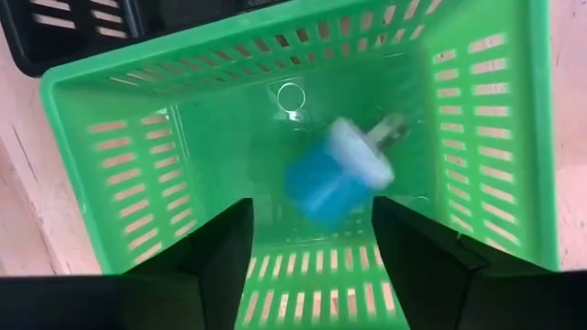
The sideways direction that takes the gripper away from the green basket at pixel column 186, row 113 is right.
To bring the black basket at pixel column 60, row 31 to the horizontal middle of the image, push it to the right.
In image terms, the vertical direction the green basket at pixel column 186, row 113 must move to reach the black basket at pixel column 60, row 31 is up.
